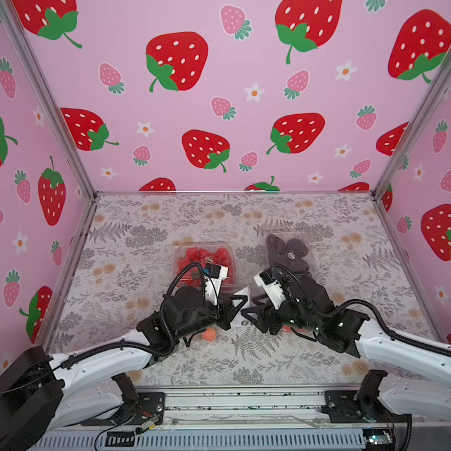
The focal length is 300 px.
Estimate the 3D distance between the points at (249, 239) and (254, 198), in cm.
21.5
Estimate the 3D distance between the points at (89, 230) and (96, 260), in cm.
14.3
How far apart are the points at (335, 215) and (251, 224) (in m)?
0.33
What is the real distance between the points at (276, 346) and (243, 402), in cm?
16.9
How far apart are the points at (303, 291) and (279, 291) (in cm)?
12.7
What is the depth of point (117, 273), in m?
1.01
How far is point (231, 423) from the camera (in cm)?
75.0
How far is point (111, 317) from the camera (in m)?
0.91
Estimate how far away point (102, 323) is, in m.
0.90
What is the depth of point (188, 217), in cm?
115.9
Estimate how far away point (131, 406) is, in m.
0.65
